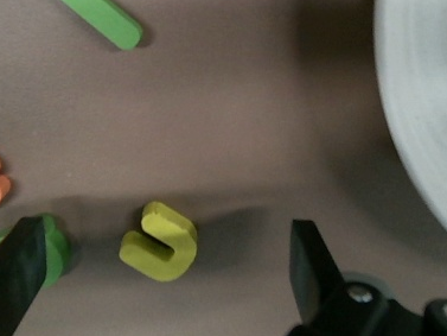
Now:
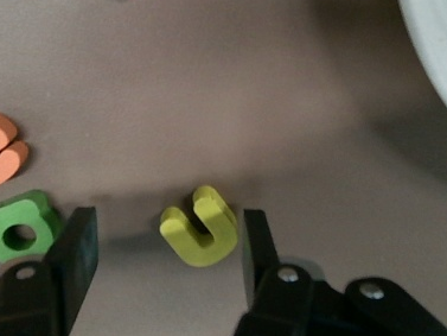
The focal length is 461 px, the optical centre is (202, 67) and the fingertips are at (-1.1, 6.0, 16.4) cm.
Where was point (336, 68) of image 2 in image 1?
[306, 107]
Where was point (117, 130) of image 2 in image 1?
[99, 170]
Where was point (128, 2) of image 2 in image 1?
[120, 53]
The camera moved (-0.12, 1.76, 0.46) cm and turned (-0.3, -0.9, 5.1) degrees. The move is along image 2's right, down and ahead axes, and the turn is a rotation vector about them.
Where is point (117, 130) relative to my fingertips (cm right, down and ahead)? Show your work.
In image 1: (99, 170)
Lens distortion: small
With the camera's turn undone = (99, 170) rotated by (0.3, 0.9, -5.1) degrees = (116, 176)
Shift in y = 176 − 130 = 46 px
Pixels from centre = 176 − 67 = 109 px
Depth = (focal length × move down − pixels from centre × move ahead) / shift = (461 × 1.76 − 109 × 0.46) / 46 = (811.36 − 50.14) / 46 = 761.22 / 46 = 16.5 cm
Right of the camera = (x − centre x) × depth / focal length = (117 − 202) × 16.5 / 461 = -3.0 cm
Down from the camera = (y − centre y) × depth / focal length = (130 − 67) × 16.5 / 461 = 2.3 cm
Offset = (right, down, depth) − fingertips = (-3.0, 2.3, 16.5) − (-1.1, 6.0, 16.4) = (-1.9, -3.7, 0.1) cm
Would the fingertips close on that exact spot? no
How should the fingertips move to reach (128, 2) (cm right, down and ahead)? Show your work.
In image 1: (120, 53)
Lens distortion: small
With the camera's turn undone = (120, 53) rotated by (0.3, 0.9, -5.1) degrees = (126, 58)
Shift in y = 58 − 2 = 56 px
Pixels from centre = 58 − 67 = -9 px
Depth = (focal length × move down − pixels from centre × move ahead) / shift = (461 × 1.76 − (-9) × 0.46) / 56 = (811.36 − (-4.14)) / 56 = 815.5 / 56 = 14.6 cm
Right of the camera = (x − centre x) × depth / focal length = (128 − 202) × 14.6 / 461 = -2.3 cm
Down from the camera = (y − centre y) × depth / focal length = (2 − 67) × 14.6 / 461 = -2.1 cm
Offset = (right, down, depth) − fingertips = (-2.3, -2.1, 14.6) − (-1.1, 6.0, 16.4) = (-1.2, -8.1, -1.8) cm
Would the fingertips close on that exact spot? no
